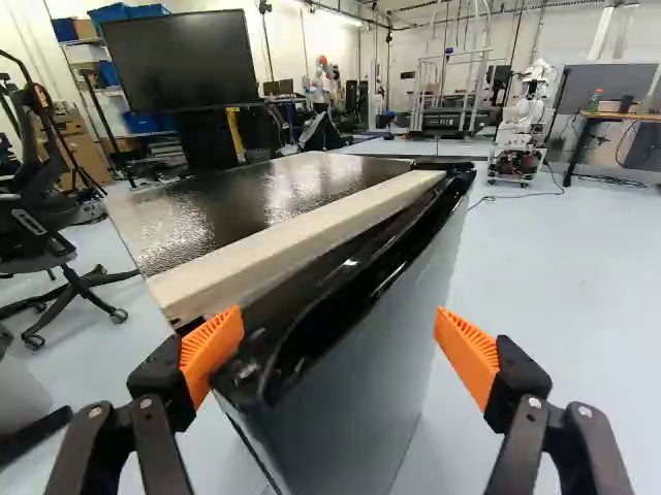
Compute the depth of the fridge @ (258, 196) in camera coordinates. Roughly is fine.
Looks like 35 centimetres.
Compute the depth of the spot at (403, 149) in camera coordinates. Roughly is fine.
Looks like 501 centimetres.
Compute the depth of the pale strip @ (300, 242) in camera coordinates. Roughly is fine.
Looks like 23 centimetres.
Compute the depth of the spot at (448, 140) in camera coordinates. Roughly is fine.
Looks like 562 centimetres.
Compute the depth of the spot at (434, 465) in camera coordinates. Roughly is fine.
Looks like 69 centimetres.
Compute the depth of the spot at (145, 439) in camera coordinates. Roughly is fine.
Looks like 9 centimetres.
